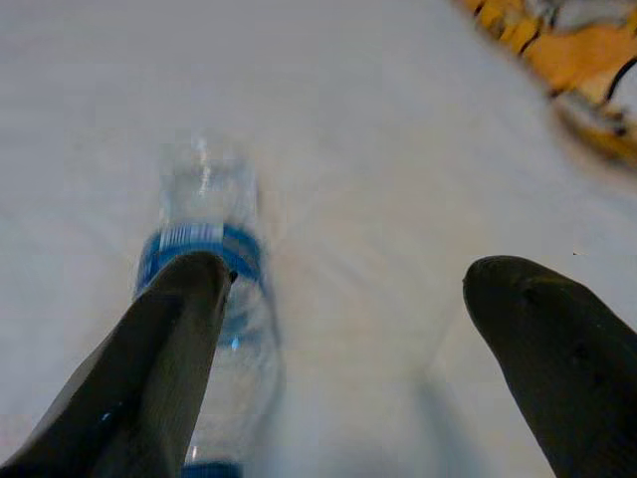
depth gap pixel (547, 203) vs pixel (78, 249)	42 mm.
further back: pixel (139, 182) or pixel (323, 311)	Pixel (139, 182).
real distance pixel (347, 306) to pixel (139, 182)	168 mm.
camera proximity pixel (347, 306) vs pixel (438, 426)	Pixel (438, 426).
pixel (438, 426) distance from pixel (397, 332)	49 mm.
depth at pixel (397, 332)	215 mm.
